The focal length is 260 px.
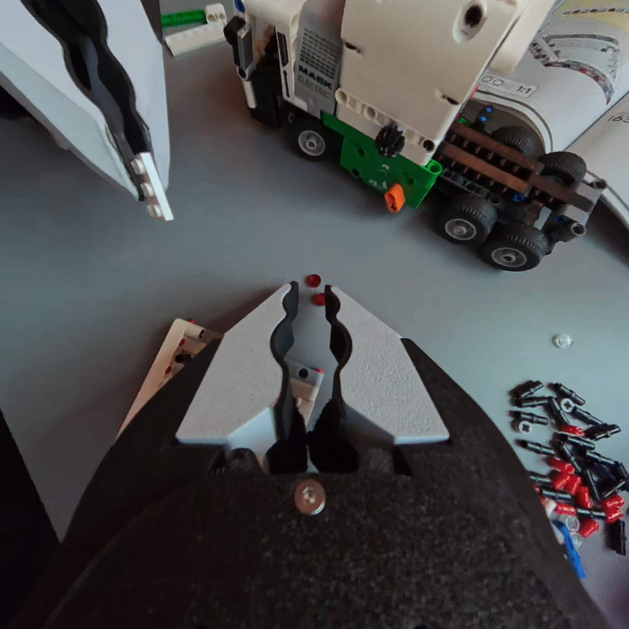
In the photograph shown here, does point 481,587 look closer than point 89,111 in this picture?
Yes

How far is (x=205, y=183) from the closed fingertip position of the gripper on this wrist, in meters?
0.107

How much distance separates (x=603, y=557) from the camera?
14.0cm

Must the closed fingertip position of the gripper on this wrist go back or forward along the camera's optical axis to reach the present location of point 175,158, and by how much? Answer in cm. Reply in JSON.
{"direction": "forward", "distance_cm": 3.0}

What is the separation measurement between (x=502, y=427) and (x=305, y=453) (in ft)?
0.375

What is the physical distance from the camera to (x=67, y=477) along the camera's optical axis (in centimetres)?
14.3

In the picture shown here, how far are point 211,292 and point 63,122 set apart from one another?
9.3 cm

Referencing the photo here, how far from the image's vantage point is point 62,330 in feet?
0.519

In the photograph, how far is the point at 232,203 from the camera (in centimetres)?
17.7

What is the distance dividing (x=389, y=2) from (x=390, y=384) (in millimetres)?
131

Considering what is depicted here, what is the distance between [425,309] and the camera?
16.5 centimetres

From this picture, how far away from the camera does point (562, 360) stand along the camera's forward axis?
0.160 metres

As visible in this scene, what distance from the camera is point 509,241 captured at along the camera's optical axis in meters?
0.146

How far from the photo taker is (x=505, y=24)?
8.4 cm

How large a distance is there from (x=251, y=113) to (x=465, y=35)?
131 millimetres

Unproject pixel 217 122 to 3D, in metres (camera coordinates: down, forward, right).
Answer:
(-0.138, 0.189, -0.069)

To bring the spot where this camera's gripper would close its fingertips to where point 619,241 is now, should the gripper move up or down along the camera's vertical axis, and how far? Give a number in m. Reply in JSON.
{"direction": "up", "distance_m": 0.033}

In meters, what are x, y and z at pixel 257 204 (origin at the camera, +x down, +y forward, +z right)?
(-0.074, 0.177, -0.038)

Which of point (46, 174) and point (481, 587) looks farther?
point (46, 174)

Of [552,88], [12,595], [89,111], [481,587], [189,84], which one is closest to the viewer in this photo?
[481,587]

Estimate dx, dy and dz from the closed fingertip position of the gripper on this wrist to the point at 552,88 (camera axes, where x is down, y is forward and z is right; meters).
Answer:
(-0.129, 0.016, 0.152)

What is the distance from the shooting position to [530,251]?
0.144 metres

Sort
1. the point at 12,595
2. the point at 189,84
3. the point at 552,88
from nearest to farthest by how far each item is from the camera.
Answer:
1. the point at 12,595
2. the point at 552,88
3. the point at 189,84

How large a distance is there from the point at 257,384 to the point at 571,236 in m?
0.176

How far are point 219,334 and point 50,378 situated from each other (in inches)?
3.98

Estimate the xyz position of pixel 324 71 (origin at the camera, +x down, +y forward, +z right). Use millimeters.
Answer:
(-115, 125, 5)

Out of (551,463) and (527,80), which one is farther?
(527,80)
